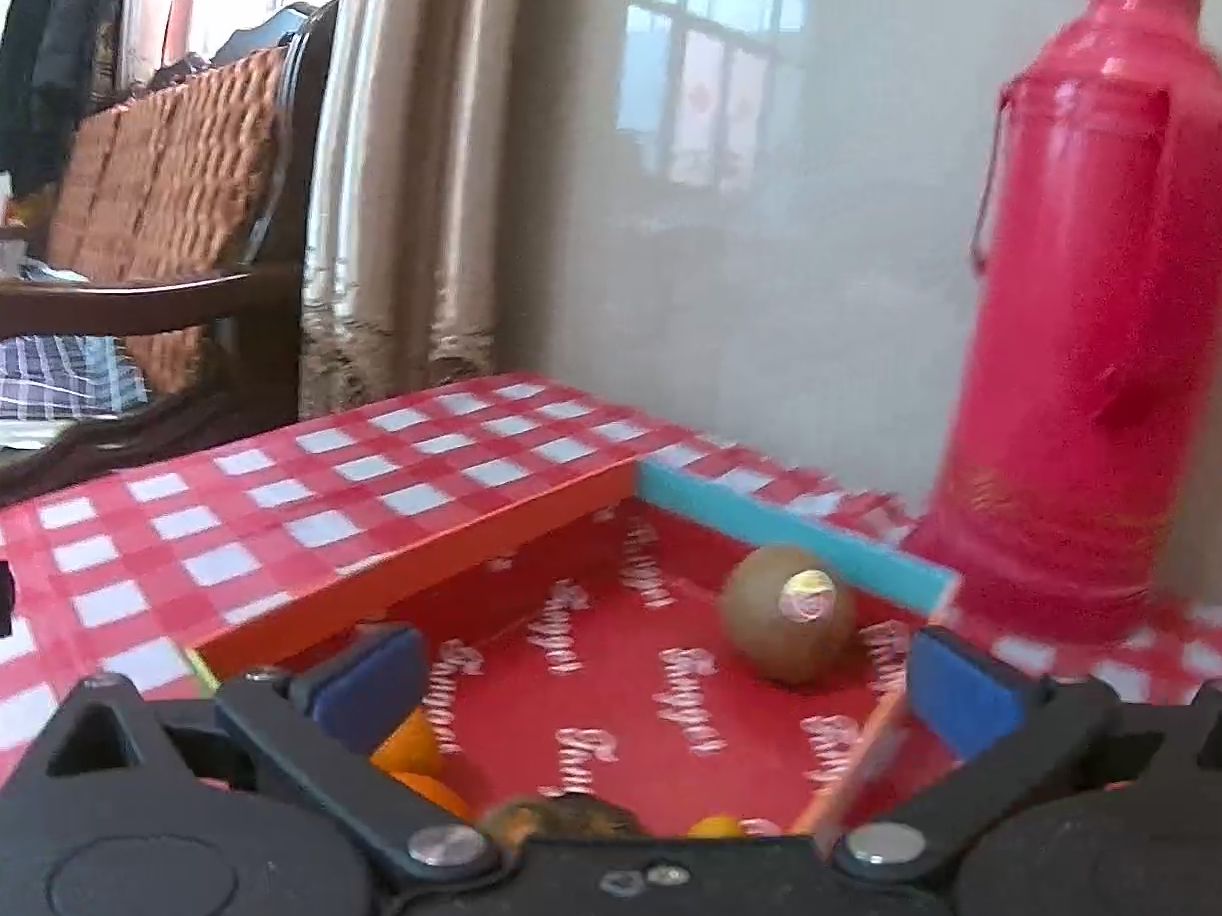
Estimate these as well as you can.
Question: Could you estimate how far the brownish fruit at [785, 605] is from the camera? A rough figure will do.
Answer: About 30 cm from the camera.

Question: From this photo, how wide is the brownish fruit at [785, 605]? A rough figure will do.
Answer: Best guess: 6 cm.

